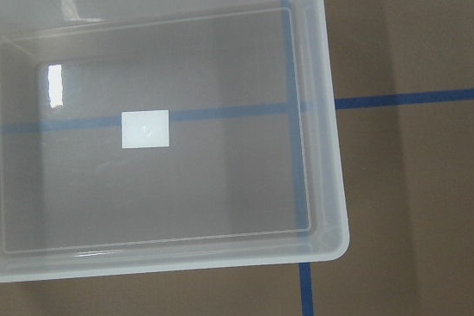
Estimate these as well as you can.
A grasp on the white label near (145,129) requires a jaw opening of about 0.044 meters.
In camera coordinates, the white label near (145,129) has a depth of 0.375 meters.
